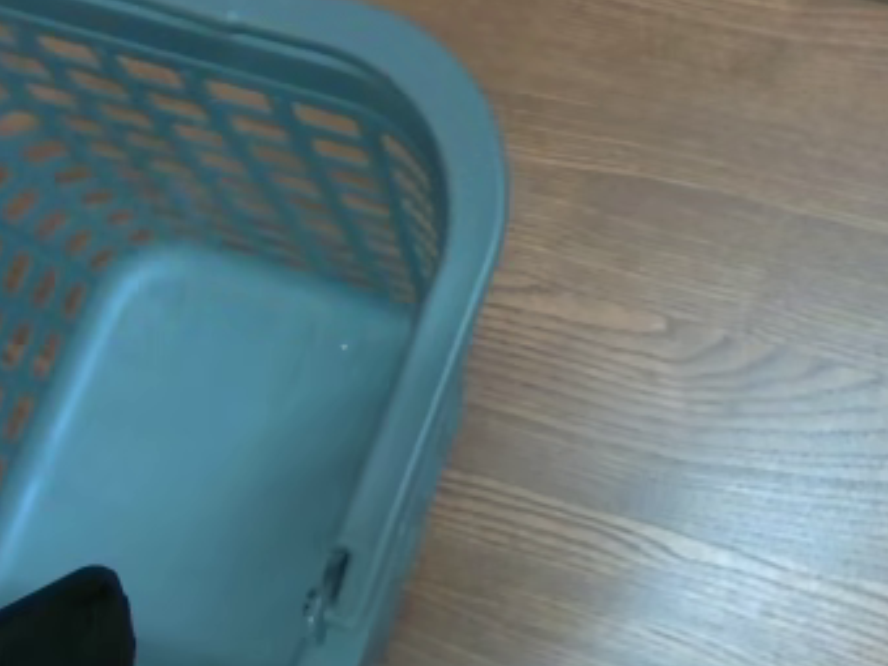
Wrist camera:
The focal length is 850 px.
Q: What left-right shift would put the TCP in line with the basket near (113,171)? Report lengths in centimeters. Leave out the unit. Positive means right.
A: -22.5
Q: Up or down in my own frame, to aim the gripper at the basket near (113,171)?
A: down
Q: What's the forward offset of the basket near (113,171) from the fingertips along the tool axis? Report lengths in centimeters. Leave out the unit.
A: 34.1
